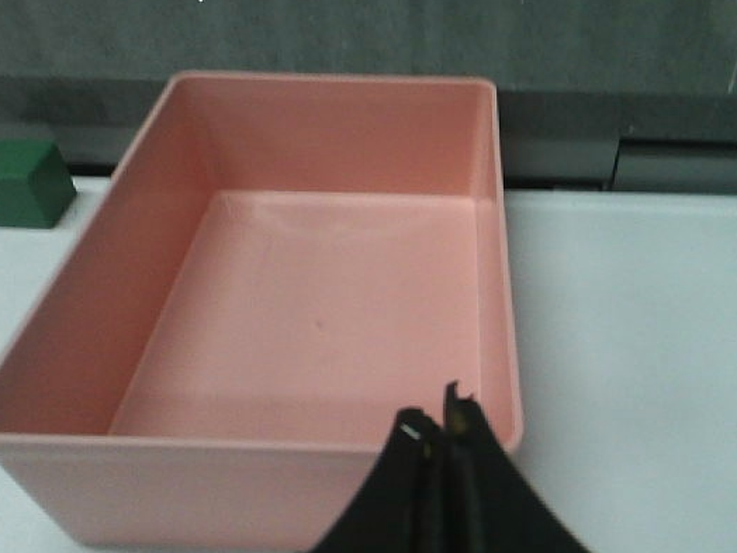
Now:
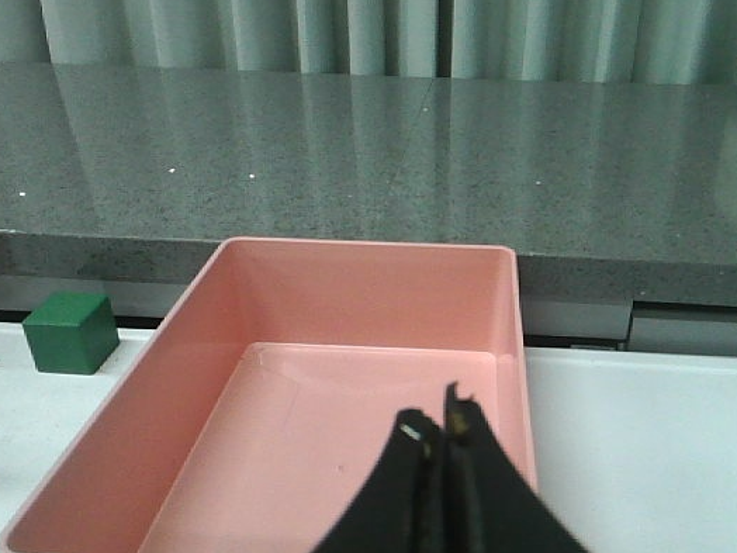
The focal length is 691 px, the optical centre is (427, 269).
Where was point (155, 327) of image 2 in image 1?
[110, 177]
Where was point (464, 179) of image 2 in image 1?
out of view
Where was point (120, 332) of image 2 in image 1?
[75, 181]
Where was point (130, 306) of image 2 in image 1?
[82, 151]
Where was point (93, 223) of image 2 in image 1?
[25, 58]
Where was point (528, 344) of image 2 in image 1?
[508, 186]
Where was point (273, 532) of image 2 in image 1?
[254, 386]
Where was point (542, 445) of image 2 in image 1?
[521, 290]
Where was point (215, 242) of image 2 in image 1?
[164, 80]
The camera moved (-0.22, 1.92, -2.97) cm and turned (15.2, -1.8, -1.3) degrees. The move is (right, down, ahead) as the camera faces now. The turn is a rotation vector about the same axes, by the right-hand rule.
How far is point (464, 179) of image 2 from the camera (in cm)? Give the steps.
In image 1: out of view, so can't triangulate
Estimated depth ~ 71.8 cm
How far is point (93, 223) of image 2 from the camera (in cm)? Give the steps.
In image 1: (25, 58)
Lens distortion: small
Corrected for the turn = (25, 58) rotated by (-15.2, 1.8, 1.3) degrees = (73, 241)
Parallax in x = 73 - 93 = -20 px
Pixels from centre = 73 - 427 = -354 px
Depth = (focal length * move right - pixels from centre * move ahead) / parallax = (691 * (-0.22) - (-354) * (-2.97)) / (-20) = (-152.02 - 1051.38) / (-20) = -1203.4 / (-20) = 60.2 cm
